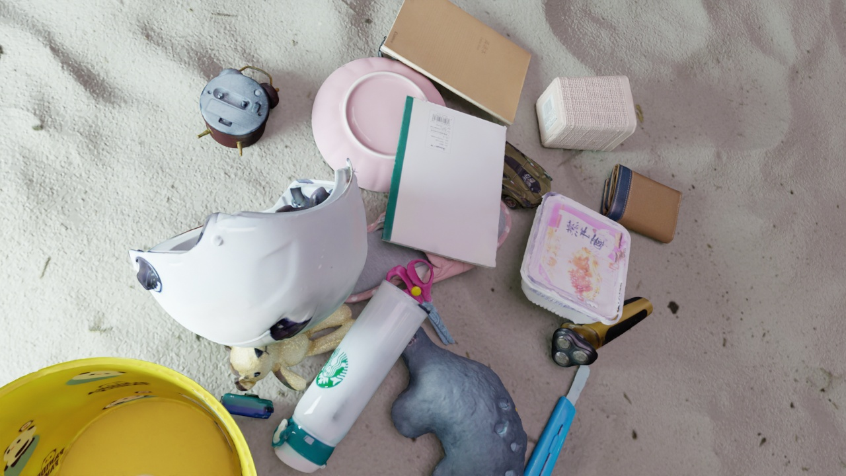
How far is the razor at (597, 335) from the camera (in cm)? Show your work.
Edge pixels: (551, 349), (652, 312)
Physical span across the line of sight ≈ 14.5 cm
Span in pixels = sqrt((652 - 551)^2 + (349 - 312)^2) = 108 px
Focal length ≈ 610 px
Depth = focal length * physical span / span in pixels = 610 * 14.5 / 108 = 81.9 cm
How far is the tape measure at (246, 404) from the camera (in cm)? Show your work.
Edge pixels: (220, 401), (273, 409)
Physical span across the line of sight ≈ 6.0 cm
Span in pixels = sqrt((273 - 220)^2 + (409 - 401)^2) = 54 px
Depth = focal length * physical span / span in pixels = 610 * 6.0 / 54 = 67.8 cm
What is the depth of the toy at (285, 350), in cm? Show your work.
Edge pixels: (229, 366), (354, 320)
Physical span across the line of sight ≈ 15.3 cm
Span in pixels = sqrt((354 - 229)^2 + (366 - 320)^2) = 133 px
Depth = focal length * physical span / span in pixels = 610 * 15.3 / 133 = 70.2 cm
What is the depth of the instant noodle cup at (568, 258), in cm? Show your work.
Edge pixels: (575, 201), (575, 323)
Physical span across the line of sight ≈ 16.1 cm
Span in pixels = 323 - 201 = 122 px
Depth = focal length * physical span / span in pixels = 610 * 16.1 / 122 = 80.5 cm
